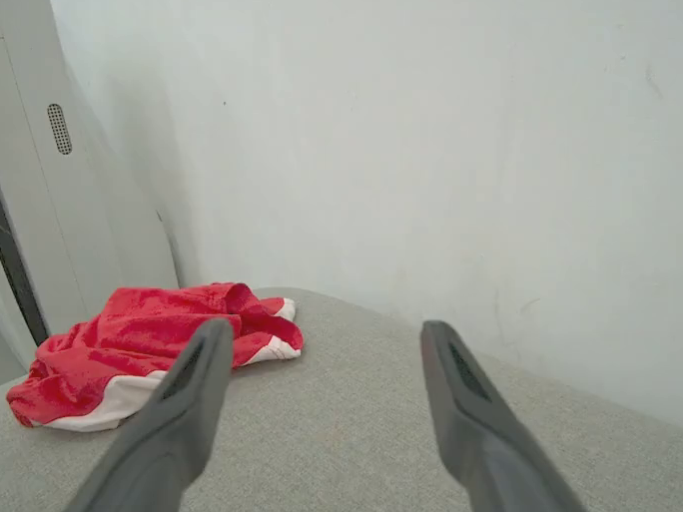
(1) Which has the larger distance to the camera, the garment at column 132, row 353 or point column 642, row 445?
(A) the garment at column 132, row 353
(B) point column 642, row 445
Solution: (A)
(2) Which is farther out, point column 224, row 222 or point column 396, row 68?
(A) point column 396, row 68
(B) point column 224, row 222
Solution: (B)
(3) Which of the two, point column 296, row 299 or point column 578, row 35, is further from the camera?
(A) point column 296, row 299
(B) point column 578, row 35
Solution: (A)
(4) Give the depth of point column 221, row 472 relative to the camera.
(A) 0.625 m
(B) 0.297 m
(C) 0.141 m
Solution: (B)
(5) Distance of the garment at column 132, row 353 relative to point column 296, row 299?
(A) 0.330 m
(B) 0.231 m
Solution: (B)
(6) distance from camera to point column 256, row 35?
(A) 0.743 m
(B) 0.229 m
(C) 0.127 m
(D) 0.413 m
Solution: (A)
